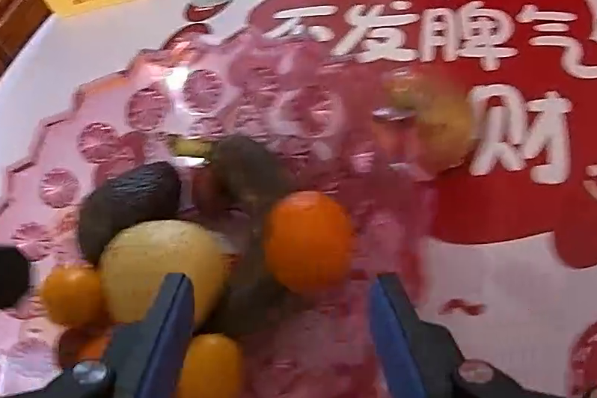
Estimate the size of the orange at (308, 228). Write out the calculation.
Actual size ~ 4.5 cm
Edge pixels: (308, 191), (308, 293)
Size in the image = 293 - 191 = 102 px
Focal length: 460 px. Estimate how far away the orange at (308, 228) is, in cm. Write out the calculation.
Depth = focal length * actual size / size in the image = 460 * 4.5 / 102 = 20.3 cm
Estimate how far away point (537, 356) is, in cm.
18.8
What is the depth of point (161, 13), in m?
0.48
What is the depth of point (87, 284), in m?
0.20
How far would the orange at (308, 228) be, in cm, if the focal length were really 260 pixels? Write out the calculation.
Depth = focal length * actual size / size in the image = 260 * 4.5 / 102 = 11.5 cm
